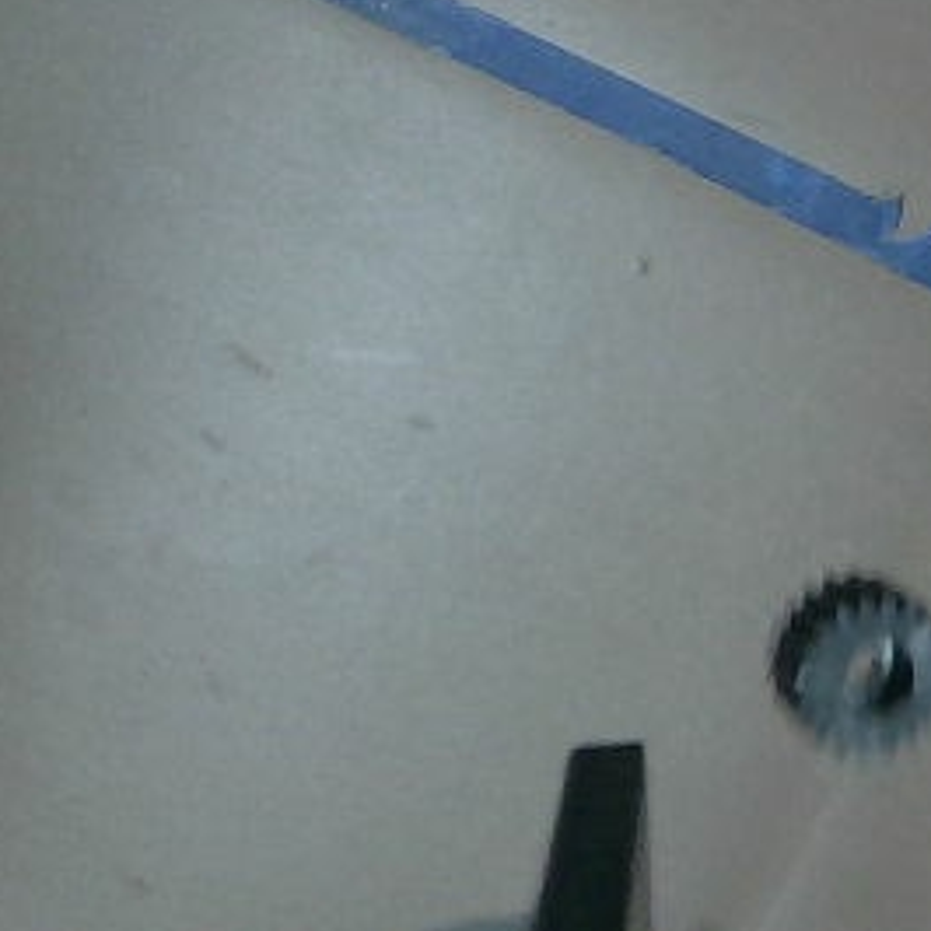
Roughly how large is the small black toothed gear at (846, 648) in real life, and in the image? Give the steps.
Physical size ≈ 3.1 cm
Opposite edges: (801, 603), (922, 724)
Apparent size = √((922 − 801)² + (724 − 603)²) = 171 px
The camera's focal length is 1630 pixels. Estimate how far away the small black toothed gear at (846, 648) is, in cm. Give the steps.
Distance from the camera = focal length × physical size / apparent size = 1630 × 3.1 / 171 = 29.5 cm
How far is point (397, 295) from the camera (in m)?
0.30
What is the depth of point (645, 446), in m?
0.30
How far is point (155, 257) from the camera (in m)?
0.31
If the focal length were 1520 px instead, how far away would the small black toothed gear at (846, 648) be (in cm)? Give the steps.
Distance from the camera = focal length × physical size / apparent size = 1520 × 3.1 / 171 = 27.6 cm
